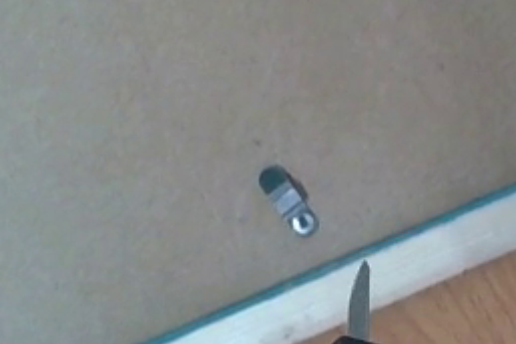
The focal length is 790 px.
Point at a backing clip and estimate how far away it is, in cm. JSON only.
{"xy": [288, 196], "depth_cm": 22.9}
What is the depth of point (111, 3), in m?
0.22
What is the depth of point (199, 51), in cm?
22.6
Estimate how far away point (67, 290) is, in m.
0.23
